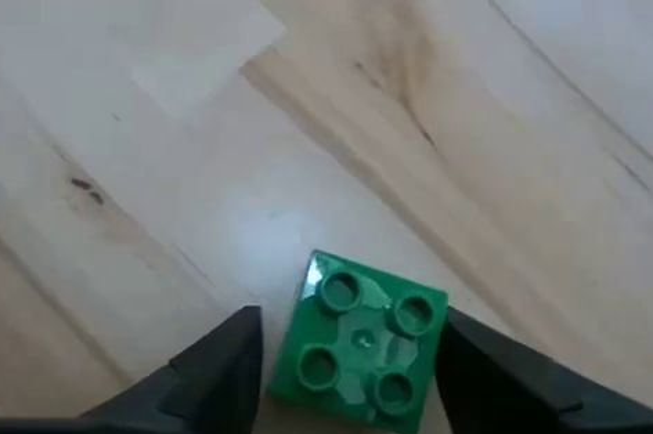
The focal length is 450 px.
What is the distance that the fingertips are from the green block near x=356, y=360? 1.9 cm in a straight line.
